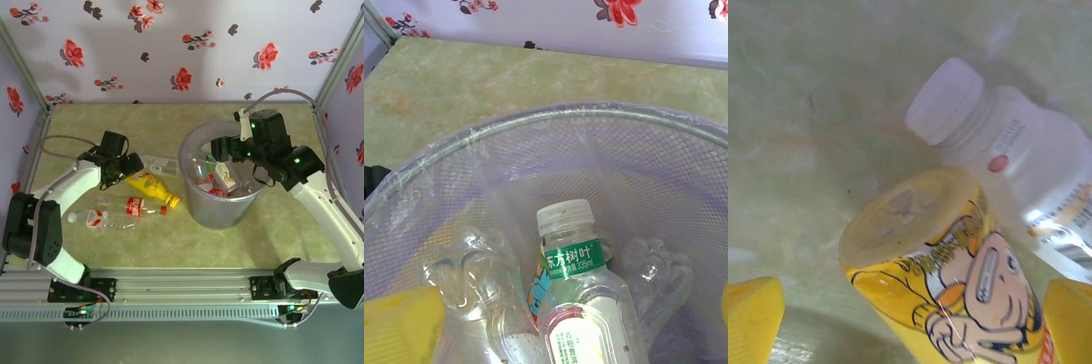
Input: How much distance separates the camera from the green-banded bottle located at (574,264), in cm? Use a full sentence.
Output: The distance from the camera to the green-banded bottle located at (574,264) is 19.4 cm.
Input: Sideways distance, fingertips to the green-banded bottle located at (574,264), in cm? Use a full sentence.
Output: The left/right gap between the gripper fingers and the green-banded bottle located at (574,264) measures 0.3 cm left.
